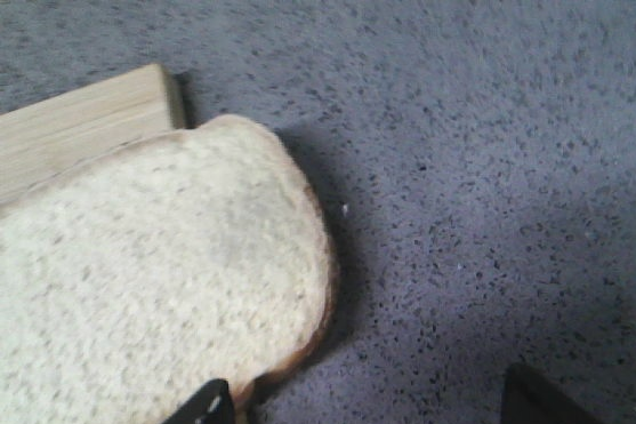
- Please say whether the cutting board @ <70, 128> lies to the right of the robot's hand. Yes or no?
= No
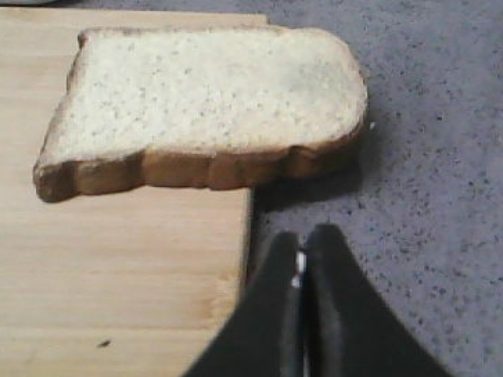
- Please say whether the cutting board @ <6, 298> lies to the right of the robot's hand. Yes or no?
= No
